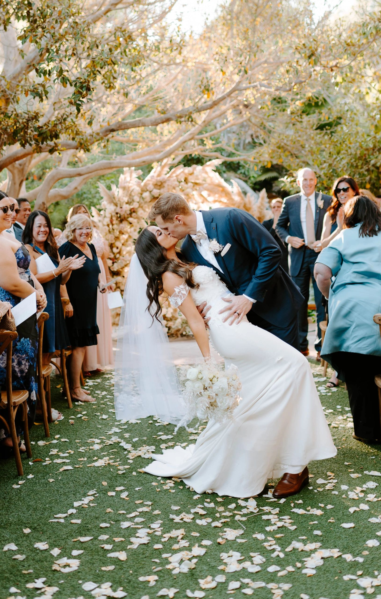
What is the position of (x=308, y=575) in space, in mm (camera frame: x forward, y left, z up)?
(2410, -544, -1271)

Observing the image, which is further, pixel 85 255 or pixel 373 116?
pixel 373 116

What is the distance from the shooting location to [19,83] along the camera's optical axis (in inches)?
246

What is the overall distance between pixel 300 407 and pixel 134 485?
4.12ft

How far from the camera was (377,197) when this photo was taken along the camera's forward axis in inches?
328

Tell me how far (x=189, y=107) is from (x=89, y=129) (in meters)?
2.62

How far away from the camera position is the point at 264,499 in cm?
326

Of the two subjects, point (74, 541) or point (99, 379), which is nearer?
point (74, 541)

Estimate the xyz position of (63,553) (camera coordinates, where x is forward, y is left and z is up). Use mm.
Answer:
(2697, 652, -1304)

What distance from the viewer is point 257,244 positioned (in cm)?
337

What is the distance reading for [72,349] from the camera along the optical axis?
18.8ft

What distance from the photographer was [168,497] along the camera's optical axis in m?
3.34

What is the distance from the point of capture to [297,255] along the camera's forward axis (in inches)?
280

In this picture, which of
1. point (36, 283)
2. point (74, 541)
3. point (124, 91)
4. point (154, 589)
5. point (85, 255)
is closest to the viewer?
point (154, 589)

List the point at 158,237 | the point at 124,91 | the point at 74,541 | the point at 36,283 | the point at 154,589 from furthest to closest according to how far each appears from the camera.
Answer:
1. the point at 124,91
2. the point at 36,283
3. the point at 158,237
4. the point at 74,541
5. the point at 154,589

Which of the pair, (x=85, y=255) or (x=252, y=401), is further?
(x=85, y=255)

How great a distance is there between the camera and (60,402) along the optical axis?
5.68 m

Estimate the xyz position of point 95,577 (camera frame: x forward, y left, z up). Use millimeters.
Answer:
(2467, 447, -1306)

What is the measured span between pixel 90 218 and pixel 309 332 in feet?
16.3

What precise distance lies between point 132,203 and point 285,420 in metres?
6.77

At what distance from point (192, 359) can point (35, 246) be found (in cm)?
290

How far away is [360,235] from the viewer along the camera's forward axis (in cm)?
406

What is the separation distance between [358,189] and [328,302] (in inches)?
78.8
